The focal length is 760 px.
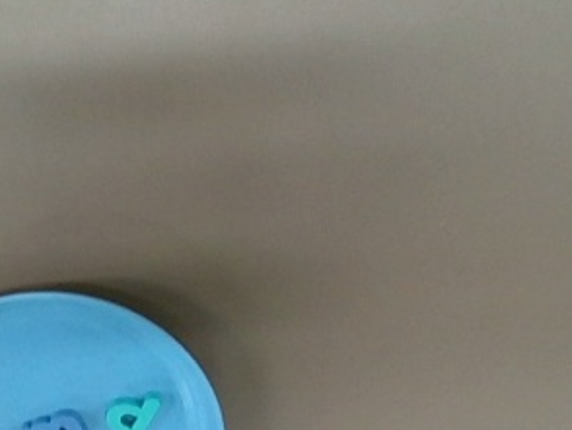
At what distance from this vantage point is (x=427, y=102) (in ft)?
1.354

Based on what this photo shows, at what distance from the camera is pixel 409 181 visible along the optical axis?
16.71 inches

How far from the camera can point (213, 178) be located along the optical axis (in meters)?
0.406

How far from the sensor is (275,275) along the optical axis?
0.429m

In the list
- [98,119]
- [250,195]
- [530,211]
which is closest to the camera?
[98,119]

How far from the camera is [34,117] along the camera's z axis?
0.382 metres

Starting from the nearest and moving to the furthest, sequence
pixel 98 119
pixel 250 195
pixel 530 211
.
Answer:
pixel 98 119 → pixel 250 195 → pixel 530 211

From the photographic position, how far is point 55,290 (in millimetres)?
411

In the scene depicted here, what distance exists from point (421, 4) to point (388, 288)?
0.151 m

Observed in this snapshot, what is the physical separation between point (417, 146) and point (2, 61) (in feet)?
0.713

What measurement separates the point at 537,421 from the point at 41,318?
1.028 feet

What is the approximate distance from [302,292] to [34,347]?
0.517 feet

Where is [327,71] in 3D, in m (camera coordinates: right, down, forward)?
(0.020, -0.071, 0.399)

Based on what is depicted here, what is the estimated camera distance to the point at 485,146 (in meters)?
0.425

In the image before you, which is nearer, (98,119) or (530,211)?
(98,119)

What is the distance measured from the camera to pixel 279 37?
15.39 inches

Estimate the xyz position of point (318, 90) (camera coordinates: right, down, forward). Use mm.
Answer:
(15, -62, 402)

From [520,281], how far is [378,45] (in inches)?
6.28

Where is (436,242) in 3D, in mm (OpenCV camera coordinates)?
(83, 16, 437)

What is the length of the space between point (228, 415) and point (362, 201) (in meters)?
0.152

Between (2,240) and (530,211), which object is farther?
(530,211)

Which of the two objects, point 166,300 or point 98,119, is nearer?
point 98,119

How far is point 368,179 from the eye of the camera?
420mm
